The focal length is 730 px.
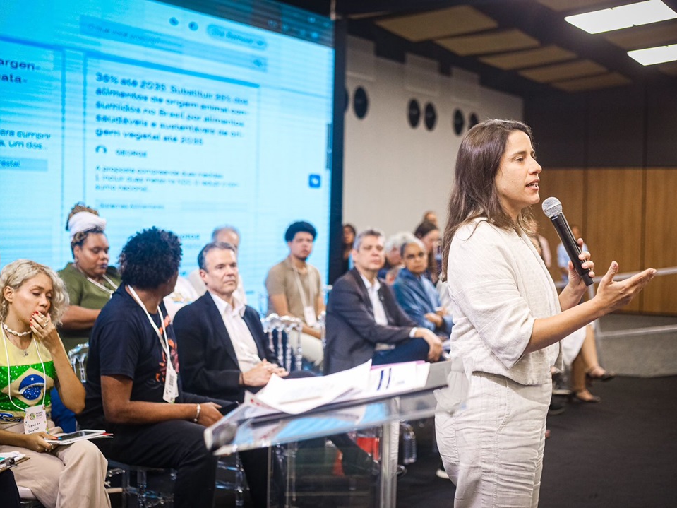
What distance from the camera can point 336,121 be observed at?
5.51m

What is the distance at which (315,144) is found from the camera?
211 inches

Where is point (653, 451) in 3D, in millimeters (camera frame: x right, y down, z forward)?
(1876, 1178, 4365)

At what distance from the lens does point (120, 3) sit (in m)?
4.00

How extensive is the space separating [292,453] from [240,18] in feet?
9.57

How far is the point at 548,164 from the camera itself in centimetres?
766

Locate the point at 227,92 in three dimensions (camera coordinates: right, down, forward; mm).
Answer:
(-710, -1036, 4635)

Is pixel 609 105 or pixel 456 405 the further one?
pixel 609 105

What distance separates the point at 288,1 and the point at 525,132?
3.67 metres

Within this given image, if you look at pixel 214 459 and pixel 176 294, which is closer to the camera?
pixel 214 459

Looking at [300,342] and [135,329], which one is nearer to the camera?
[135,329]

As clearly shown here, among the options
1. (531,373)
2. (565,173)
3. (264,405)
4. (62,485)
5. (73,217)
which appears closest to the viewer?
(264,405)

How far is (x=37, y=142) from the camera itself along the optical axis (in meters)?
3.59

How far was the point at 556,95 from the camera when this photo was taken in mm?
7164

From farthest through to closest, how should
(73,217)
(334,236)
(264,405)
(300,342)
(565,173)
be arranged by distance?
(565,173), (334,236), (300,342), (73,217), (264,405)

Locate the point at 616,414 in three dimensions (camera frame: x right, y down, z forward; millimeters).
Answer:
(2019, 1164, 5313)

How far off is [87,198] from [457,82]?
6698 millimetres

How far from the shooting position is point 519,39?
23.5 feet

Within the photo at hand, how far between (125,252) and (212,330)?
2.20ft

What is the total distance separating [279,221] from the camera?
508 centimetres

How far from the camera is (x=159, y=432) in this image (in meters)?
2.65

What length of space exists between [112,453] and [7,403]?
0.44 meters

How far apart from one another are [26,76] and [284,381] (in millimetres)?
2792
